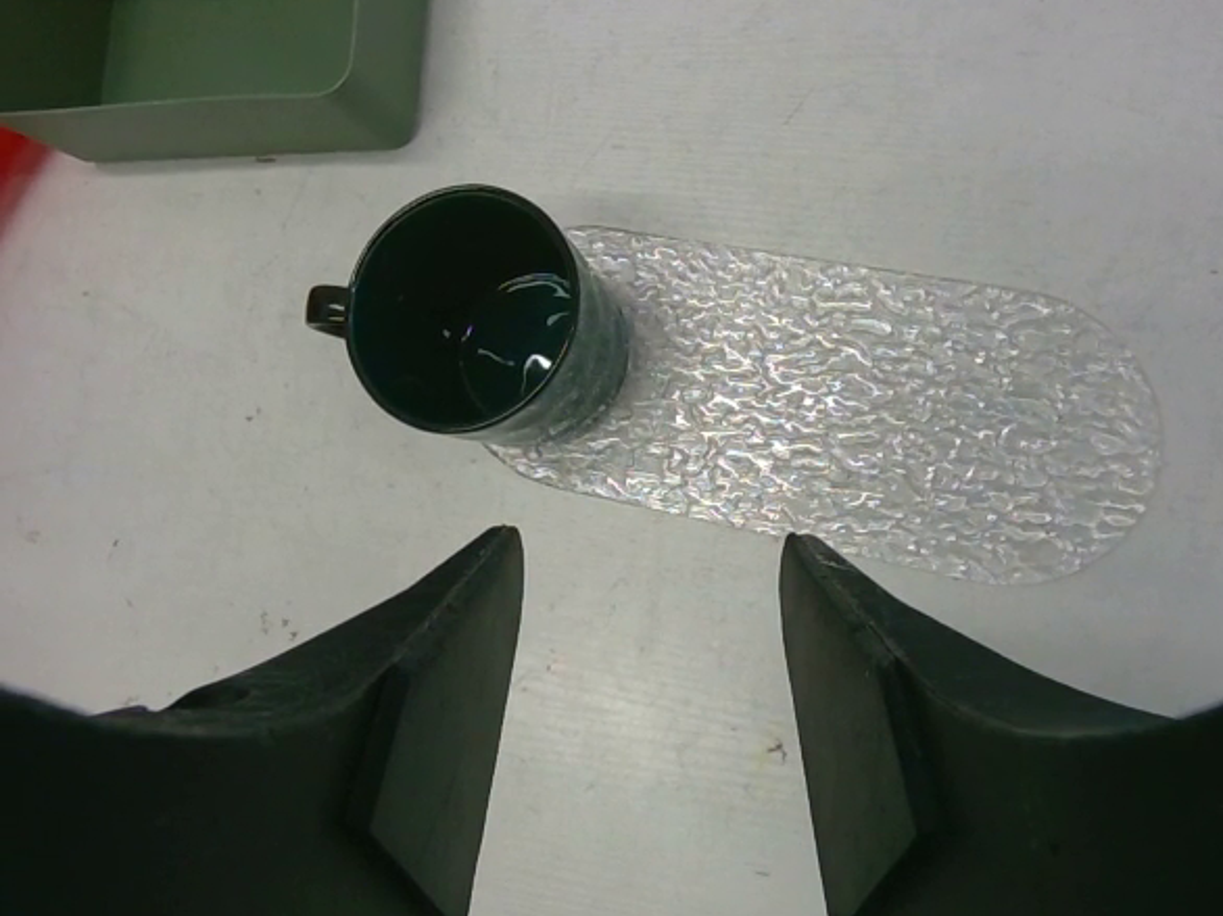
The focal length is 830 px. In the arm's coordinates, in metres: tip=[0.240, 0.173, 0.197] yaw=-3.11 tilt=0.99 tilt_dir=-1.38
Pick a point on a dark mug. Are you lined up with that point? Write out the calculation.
Dark mug: pixel (485, 334)
Where the gripper would land, going straight down: (767, 540)
Gap right in the image ≈ -0.122 m
Gap up in the image ≈ 0.090 m
Image right, in the arm's axes = (cos(yaw), sin(yaw)) = (cos(-3.11), sin(-3.11)) = (-1.000, -0.032)
Image up, in the arm's axes = (-sin(yaw), cos(yaw)) = (0.032, -1.000)
Move = gap right × image right + gap up × image up = -0.122 × (-1.000, -0.032) + 0.090 × (0.032, -1.000) = (0.125, -0.086) m
Target = tip + move = (0.240, 0.173) + (0.125, -0.086) = (0.365, 0.087) m
Length of the move = √(0.125² + (-0.086)²) = 0.152 m
Lined up (within 0.02 m)? 0.152 ≥ 0.02, so no
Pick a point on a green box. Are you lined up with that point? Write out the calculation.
Green box: pixel (289, 53)
Where the gripper would land, going straight down: (767, 540)
Gap right in the image ≈ -0.238 m
Gap up in the image ≈ 0.244 m
Image right, in the arm's axes = (cos(yaw), sin(yaw)) = (cos(-3.11), sin(-3.11)) = (-1.000, -0.032)
Image up, in the arm's axes = (-sin(yaw), cos(yaw)) = (0.032, -1.000)
Move = gap right × image right + gap up × image up = -0.238 × (-1.000, -0.032) + 0.244 × (0.032, -1.000) = (0.246, -0.236) m
Target = tip + move = (0.240, 0.173) + (0.246, -0.236) = (0.486, -0.063) m
Length of the move = √(0.246² + (-0.236)²) = 0.341 m
Lined up (within 0.02 m)? 0.341 ≥ 0.02, so no
